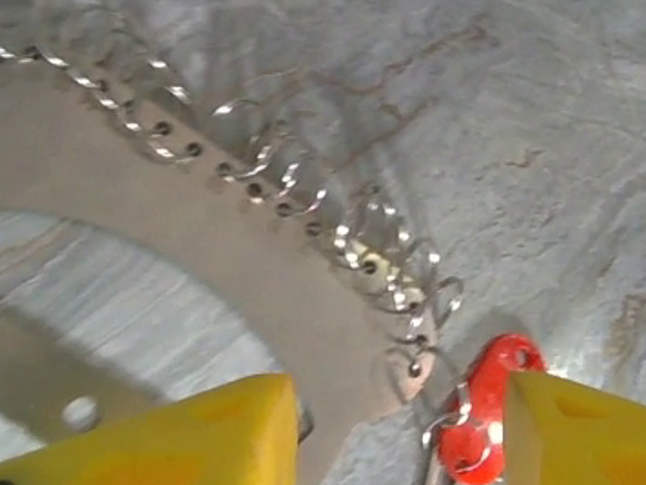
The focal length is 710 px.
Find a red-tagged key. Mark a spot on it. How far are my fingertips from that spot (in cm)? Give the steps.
Where the fingertips would meet: at (398, 414), depth: about 9.3 cm
Red-tagged key: at (470, 449), depth: about 20.3 cm
Ahead = object depth - fingertip depth = 20.3 - 9.3 = 11.0 cm
Right of the fingertips: about 2.2 cm
Down from the fingertips: about 5.1 cm
Straight-line distance = sqrt(ahead^2 + right^2 + down^2) = sqrt(11.0^2 + 2.2^2 + 5.1^2) = 12.3 cm
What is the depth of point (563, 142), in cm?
26.0
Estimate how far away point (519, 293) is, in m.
0.231
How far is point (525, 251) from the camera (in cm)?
23.7
